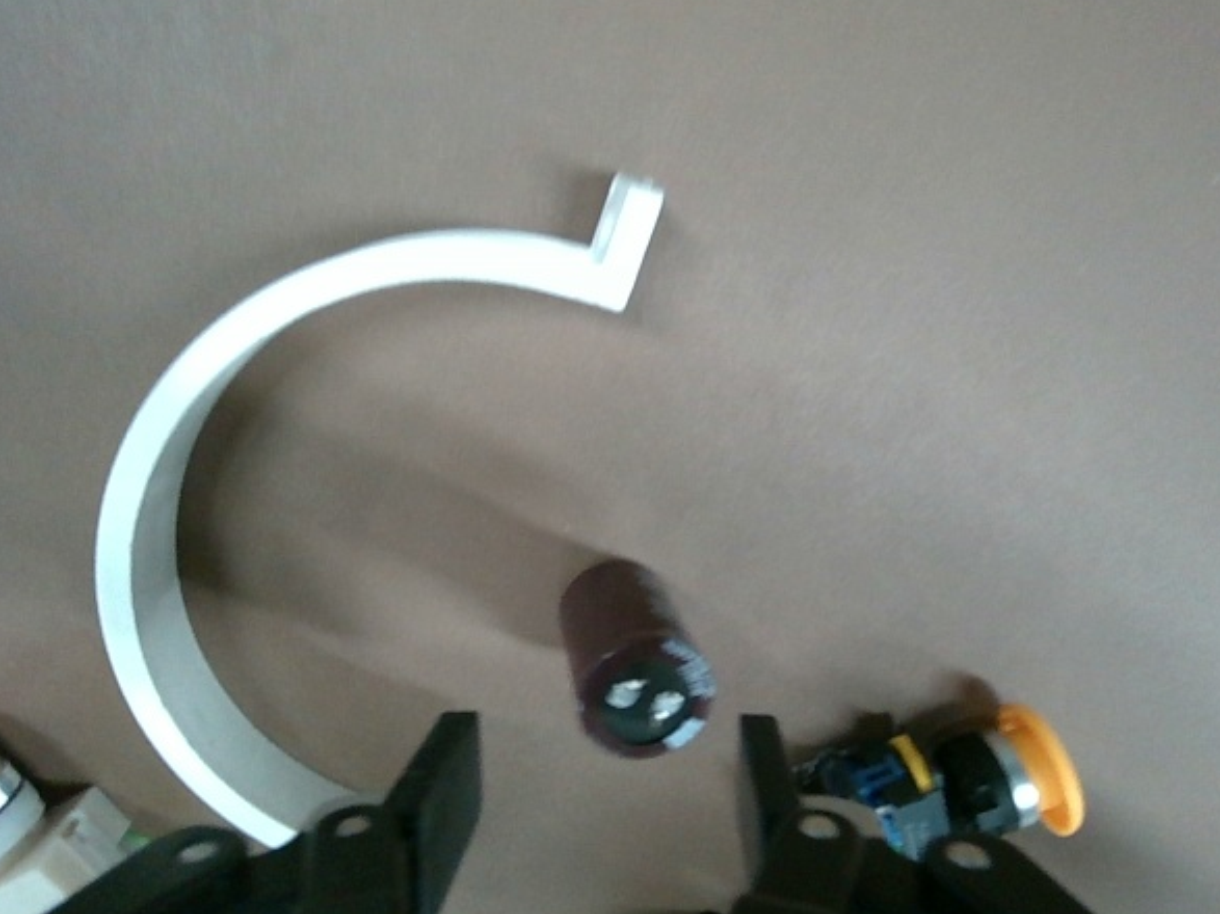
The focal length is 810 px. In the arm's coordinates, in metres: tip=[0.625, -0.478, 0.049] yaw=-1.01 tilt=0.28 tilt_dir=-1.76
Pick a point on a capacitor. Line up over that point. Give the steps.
Capacitor: pixel (637, 657)
Where the gripper would land: (601, 764)
Offset right in the image ≈ 0.008 m
Offset up in the image ≈ 0.024 m
Image right, in the arm's axes = (cos(yaw), sin(yaw)) = (cos(-1.01), sin(-1.01)) = (0.532, -0.847)
Image up, in the arm's axes = (-sin(yaw), cos(yaw)) = (0.847, 0.532)
Move = offset right × image right + offset up × image up = 0.008 × (0.532, -0.847) + 0.024 × (0.847, 0.532) = (0.025, 0.006) m
Target = tip + move = (0.625, -0.478) + (0.025, 0.006) = (0.650, -0.472) m
Length of the move = √(0.025² + 0.006²) = 0.026 m
Lined up to begin with (within 0.02 m)? 0.026 ≥ 0.02, so no
